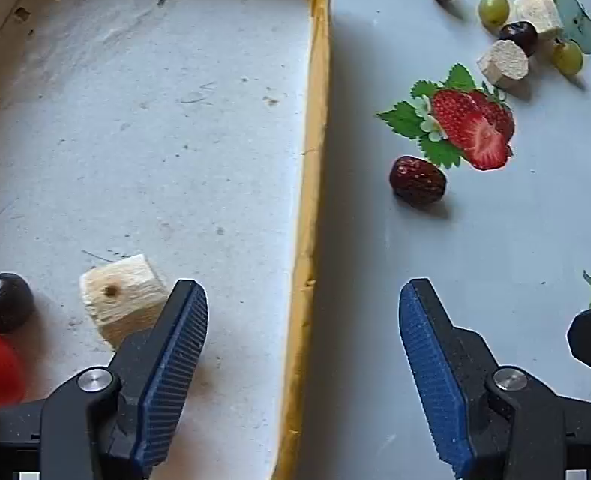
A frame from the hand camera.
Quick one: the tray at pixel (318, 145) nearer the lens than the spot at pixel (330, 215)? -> yes
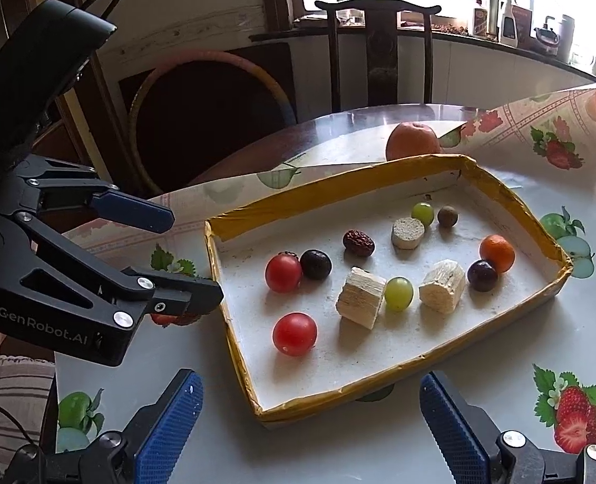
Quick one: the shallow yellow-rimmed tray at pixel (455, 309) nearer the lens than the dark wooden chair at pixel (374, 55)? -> yes
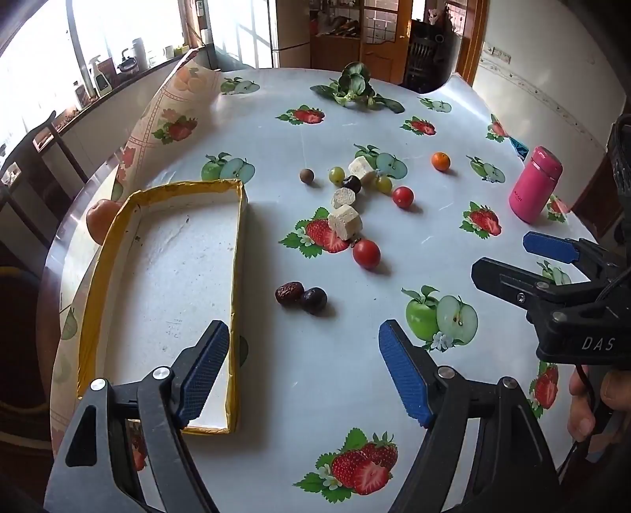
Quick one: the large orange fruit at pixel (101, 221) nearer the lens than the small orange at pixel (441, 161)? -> yes
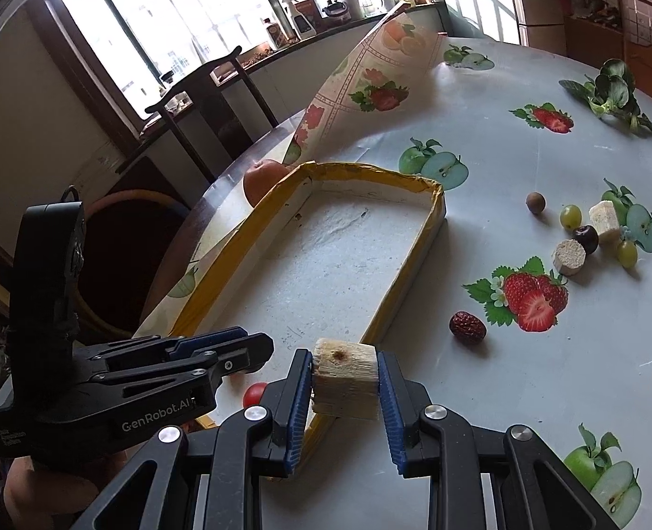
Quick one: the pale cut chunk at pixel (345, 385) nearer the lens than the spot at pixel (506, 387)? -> yes
